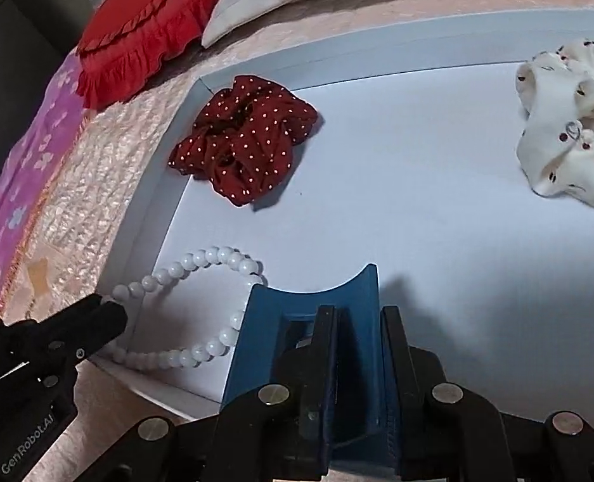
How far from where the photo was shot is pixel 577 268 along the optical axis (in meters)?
0.121

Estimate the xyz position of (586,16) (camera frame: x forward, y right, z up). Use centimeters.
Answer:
(13.6, 14.7, 11.7)

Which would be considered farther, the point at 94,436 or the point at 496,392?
the point at 94,436

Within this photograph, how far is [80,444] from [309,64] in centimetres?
29.0

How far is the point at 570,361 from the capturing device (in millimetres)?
108

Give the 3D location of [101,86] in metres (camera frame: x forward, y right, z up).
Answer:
(0.399, -0.240, 0.178)

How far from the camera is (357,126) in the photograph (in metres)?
0.209

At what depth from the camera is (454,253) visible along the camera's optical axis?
15.0 centimetres

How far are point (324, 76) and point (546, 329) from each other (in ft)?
0.640

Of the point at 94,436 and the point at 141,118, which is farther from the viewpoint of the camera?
the point at 141,118

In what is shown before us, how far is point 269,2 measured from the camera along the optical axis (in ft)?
0.943

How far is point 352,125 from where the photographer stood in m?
0.211

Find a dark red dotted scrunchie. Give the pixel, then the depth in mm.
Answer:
(244, 135), 205 mm

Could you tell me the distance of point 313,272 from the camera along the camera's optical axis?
17.9cm

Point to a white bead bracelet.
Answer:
[193, 308]

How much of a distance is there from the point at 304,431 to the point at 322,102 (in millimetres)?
203

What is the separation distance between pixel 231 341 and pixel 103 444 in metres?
0.117

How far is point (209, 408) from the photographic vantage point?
15.8 cm

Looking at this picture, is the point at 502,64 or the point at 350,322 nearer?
the point at 350,322
